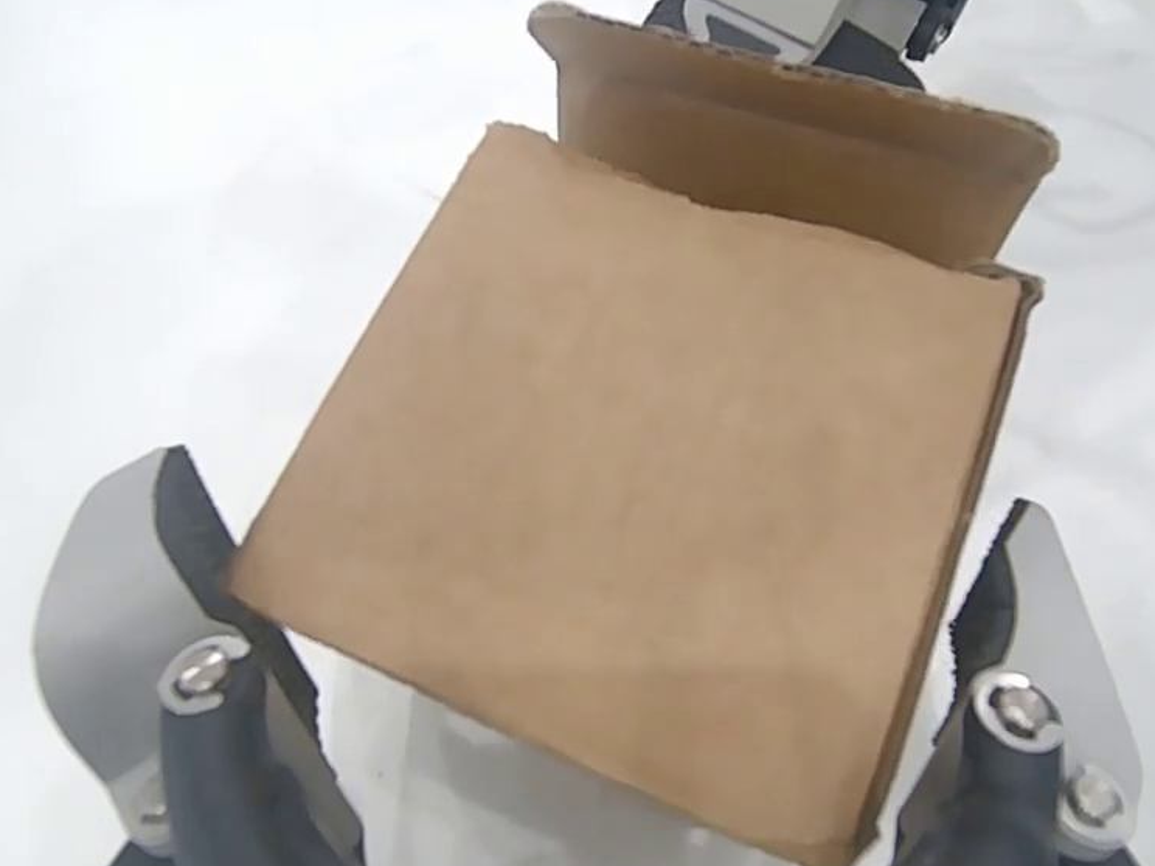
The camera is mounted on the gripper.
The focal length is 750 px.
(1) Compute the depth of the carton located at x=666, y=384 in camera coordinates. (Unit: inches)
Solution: 4 inches.
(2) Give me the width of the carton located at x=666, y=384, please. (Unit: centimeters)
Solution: The carton located at x=666, y=384: about 9 centimeters.
